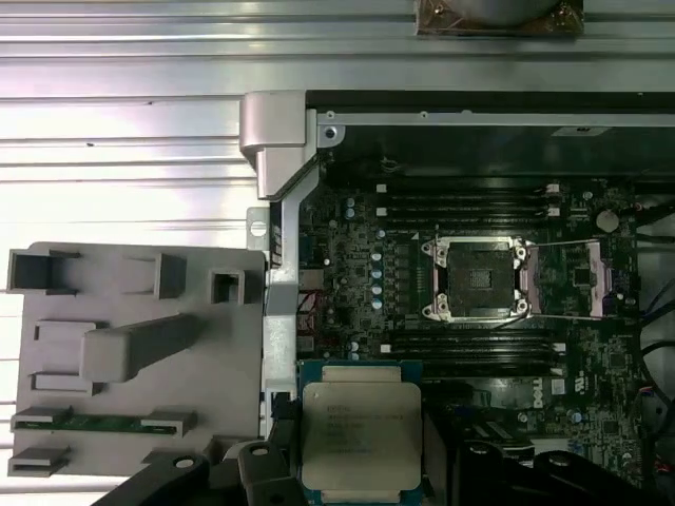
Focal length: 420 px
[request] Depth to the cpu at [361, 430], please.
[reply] Close to 14.3 cm.
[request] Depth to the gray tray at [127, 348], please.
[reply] Close to 23.9 cm.
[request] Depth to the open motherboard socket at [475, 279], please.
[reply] Close to 36.6 cm.
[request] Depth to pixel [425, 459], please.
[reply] Close to 13.9 cm.
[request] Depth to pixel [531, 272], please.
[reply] Close to 35.8 cm.
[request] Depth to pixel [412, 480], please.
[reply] Close to 14.3 cm.
